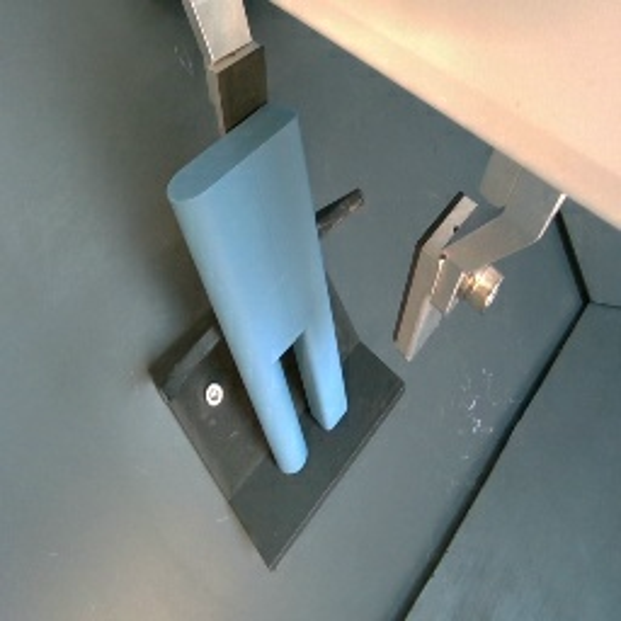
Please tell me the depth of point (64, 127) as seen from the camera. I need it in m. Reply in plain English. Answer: The range from the camera to point (64, 127) is 0.201 meters.
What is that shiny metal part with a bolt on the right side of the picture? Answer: A gripper finger
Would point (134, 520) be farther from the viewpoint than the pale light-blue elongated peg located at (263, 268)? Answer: Yes
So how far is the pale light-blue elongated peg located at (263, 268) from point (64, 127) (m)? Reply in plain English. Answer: Measured in 3D, the distance from the pale light-blue elongated peg located at (263, 268) to point (64, 127) is 0.136 meters.
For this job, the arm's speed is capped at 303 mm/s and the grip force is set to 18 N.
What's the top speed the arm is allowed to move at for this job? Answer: The arm's speed is capped at 303 mm/s.
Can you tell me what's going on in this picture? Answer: A blue two-pronged piece stands on a black angular base on a grey surface, with metal gripper fingers nearby.
